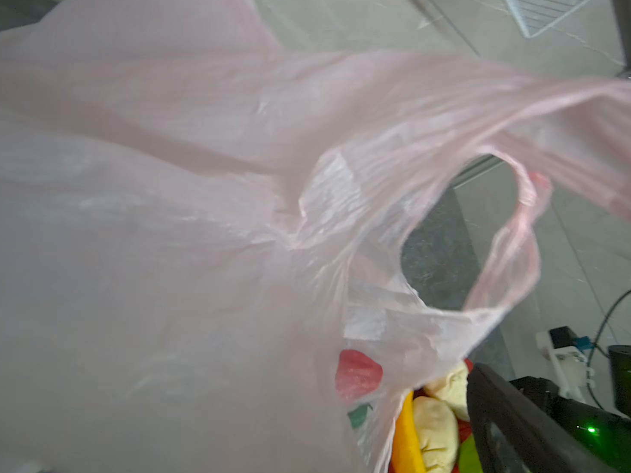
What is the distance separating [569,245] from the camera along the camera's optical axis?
59.9cm

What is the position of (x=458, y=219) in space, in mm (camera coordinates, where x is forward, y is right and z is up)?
(709, 365, 41)

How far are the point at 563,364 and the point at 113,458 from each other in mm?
503

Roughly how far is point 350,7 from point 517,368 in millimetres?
774

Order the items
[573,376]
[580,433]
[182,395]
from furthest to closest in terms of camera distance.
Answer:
[573,376] > [580,433] > [182,395]

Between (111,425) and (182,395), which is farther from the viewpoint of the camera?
(111,425)

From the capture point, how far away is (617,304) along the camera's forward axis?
0.54 meters

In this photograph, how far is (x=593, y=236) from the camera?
1.860 feet

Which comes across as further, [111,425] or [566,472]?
[111,425]

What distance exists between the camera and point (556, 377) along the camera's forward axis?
39.1cm

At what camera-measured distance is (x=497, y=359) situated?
58.8cm

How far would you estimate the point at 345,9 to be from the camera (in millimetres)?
361

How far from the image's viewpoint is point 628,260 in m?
0.53

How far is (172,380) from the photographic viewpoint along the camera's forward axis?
20.5 cm

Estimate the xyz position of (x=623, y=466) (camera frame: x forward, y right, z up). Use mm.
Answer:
(285, 313, -218)

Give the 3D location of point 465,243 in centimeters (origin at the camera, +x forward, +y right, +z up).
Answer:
(68.2, 36.6, -1.5)

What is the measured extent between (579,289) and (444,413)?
18.93 inches

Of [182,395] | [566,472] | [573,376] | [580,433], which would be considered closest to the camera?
[566,472]

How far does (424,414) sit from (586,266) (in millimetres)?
518

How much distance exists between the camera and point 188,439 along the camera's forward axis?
0.19m

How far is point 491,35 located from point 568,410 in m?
0.50

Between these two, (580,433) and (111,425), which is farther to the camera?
(580,433)
